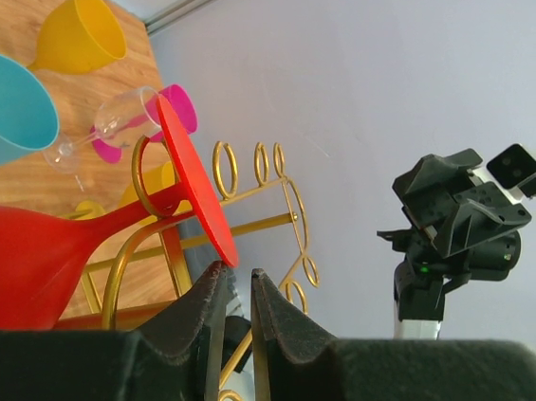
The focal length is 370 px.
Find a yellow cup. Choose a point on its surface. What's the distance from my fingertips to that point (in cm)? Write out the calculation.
Where the fingertips would meet: pixel (236, 268), depth ~ 14.9 cm
Yellow cup: pixel (82, 38), depth ~ 42.4 cm
Forward = object depth - fingertip depth = 42.4 - 14.9 = 27.5 cm
Right of the fingertips ~ -18.0 cm
Down from the fingertips ~ -23.2 cm
Straight-line distance = sqrt(forward**2 + right**2 + down**2) = sqrt(27.5**2 + (-18.0)**2 + (-23.2)**2) = 40.2 cm
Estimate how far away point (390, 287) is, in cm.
83.8
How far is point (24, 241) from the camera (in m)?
0.122
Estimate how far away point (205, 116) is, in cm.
95.3
